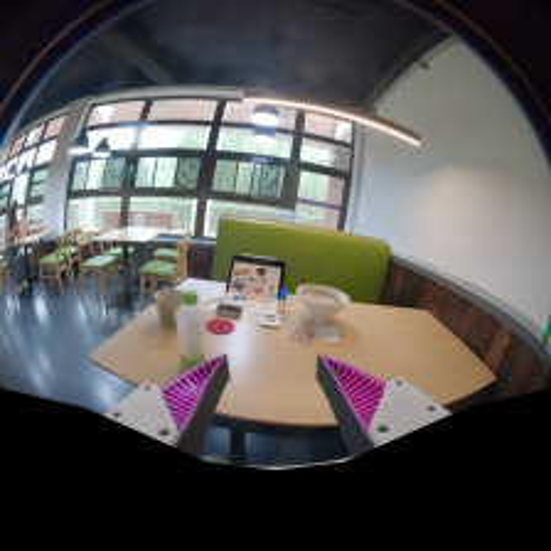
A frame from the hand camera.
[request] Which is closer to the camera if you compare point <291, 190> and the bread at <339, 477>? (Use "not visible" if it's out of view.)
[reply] not visible
[request] Find any table and give the pixel. (Use "not visible" if it's out of view.)
[reply] <284, 370>
